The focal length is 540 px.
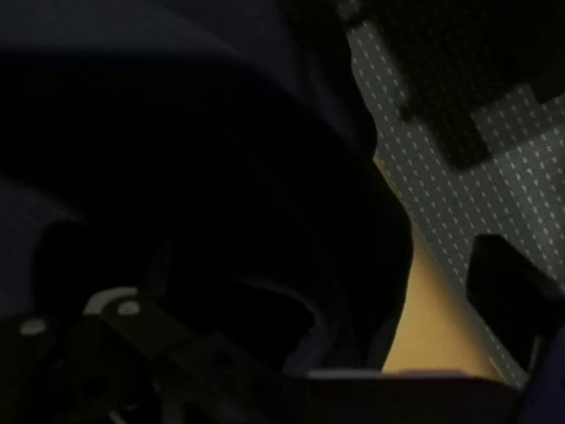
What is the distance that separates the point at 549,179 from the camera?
3.991 feet

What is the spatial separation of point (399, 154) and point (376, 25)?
281 millimetres

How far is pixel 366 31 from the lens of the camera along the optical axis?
1151 millimetres

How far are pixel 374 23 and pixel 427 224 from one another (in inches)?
18.12

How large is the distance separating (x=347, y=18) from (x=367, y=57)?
9.1cm

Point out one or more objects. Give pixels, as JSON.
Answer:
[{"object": "dark hood", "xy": [341, 210]}]

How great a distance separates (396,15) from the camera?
44.74 inches

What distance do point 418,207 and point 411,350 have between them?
1.531ft

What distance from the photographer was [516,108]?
1176 mm

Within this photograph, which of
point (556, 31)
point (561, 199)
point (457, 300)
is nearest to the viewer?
point (457, 300)

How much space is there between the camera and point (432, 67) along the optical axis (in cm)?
116.3

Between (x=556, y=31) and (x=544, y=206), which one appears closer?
(x=556, y=31)

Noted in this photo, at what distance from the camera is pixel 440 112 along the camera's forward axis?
1.190 meters

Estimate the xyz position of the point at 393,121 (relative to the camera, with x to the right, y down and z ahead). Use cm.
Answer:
(23.9, -19.7, 120.4)

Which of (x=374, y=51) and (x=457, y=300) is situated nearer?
(x=457, y=300)

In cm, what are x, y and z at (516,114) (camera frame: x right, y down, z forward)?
(48.2, -20.4, 117.9)

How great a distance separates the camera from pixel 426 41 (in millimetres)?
1148

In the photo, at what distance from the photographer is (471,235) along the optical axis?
4.159ft
